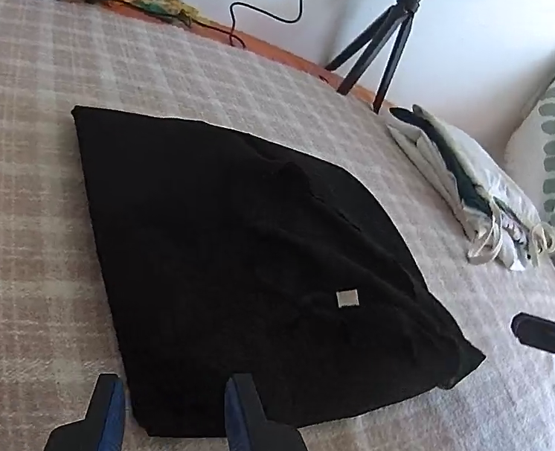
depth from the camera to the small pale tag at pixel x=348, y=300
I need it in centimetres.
Approximately 27.9 cm
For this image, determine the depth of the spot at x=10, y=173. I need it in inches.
Approximately 8.2 in
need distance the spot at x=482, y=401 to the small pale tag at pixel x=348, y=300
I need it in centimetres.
Approximately 16.3 cm
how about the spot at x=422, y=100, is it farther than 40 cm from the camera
Yes
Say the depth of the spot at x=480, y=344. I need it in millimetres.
Approximately 378 mm
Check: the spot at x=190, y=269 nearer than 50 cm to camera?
Yes
